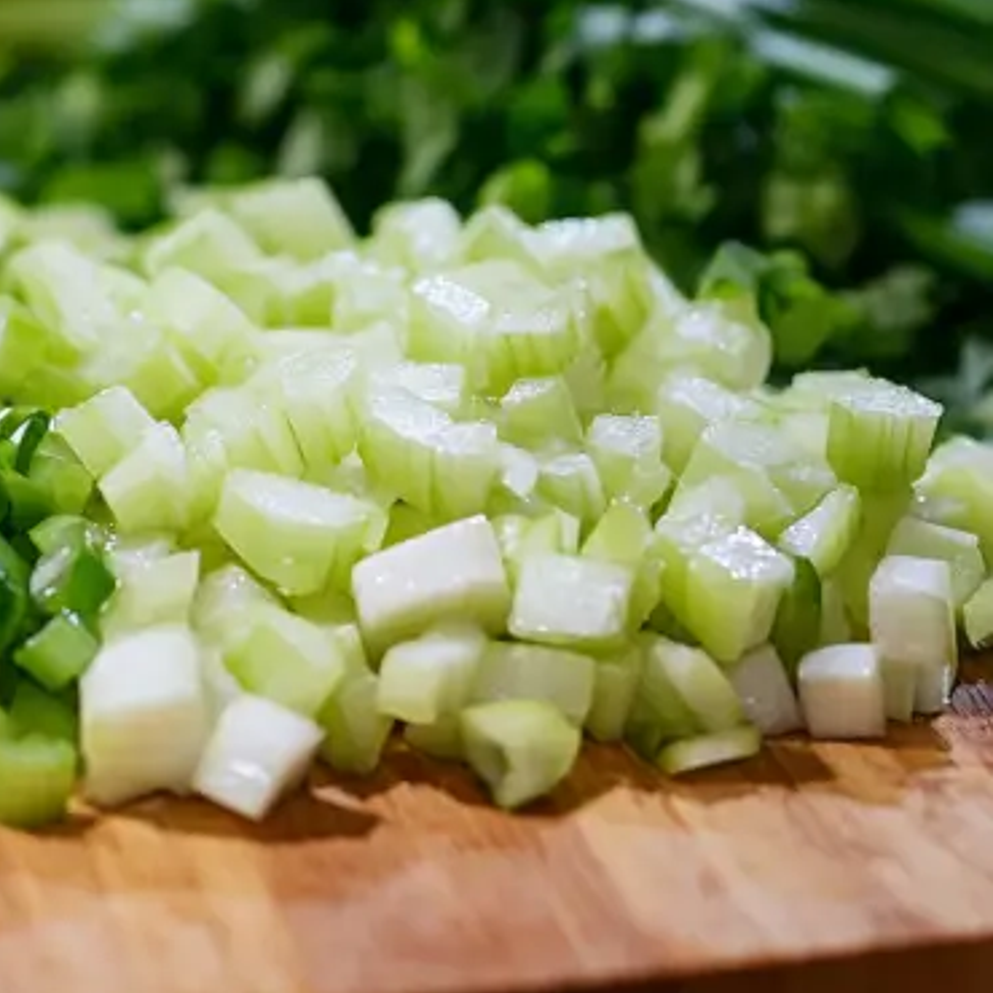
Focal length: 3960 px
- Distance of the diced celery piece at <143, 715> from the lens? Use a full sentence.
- The diced celery piece at <143, 715> sits 0.26 metres from the camera.
